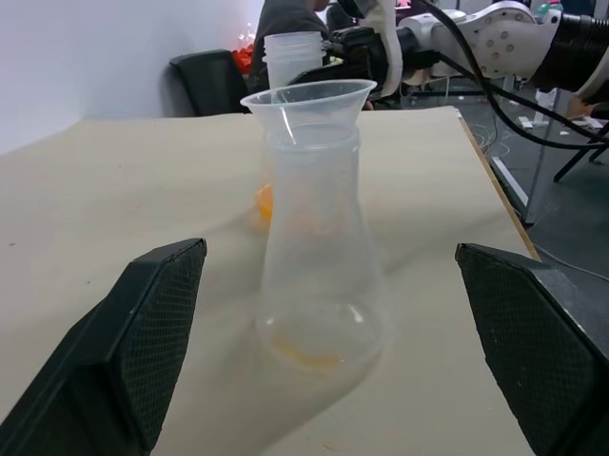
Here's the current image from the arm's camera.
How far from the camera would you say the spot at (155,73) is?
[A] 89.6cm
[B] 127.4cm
A
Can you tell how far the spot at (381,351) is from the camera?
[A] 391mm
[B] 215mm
B
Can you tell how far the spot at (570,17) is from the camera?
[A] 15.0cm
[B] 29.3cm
B
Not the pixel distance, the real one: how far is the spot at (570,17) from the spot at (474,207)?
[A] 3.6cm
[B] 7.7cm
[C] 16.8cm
C
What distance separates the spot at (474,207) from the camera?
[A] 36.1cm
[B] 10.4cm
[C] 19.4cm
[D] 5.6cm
A
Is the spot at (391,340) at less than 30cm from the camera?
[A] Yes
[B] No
A
